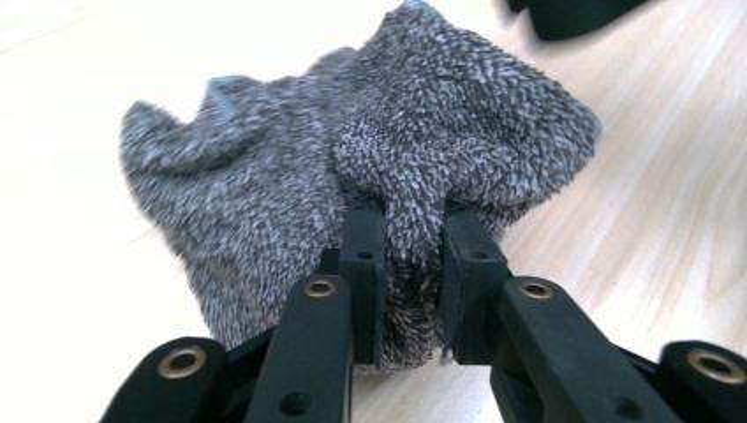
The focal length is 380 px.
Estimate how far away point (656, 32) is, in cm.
25.9
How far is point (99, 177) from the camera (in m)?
0.174
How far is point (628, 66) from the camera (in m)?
0.237
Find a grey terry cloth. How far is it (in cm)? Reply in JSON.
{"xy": [418, 122], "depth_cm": 10.2}
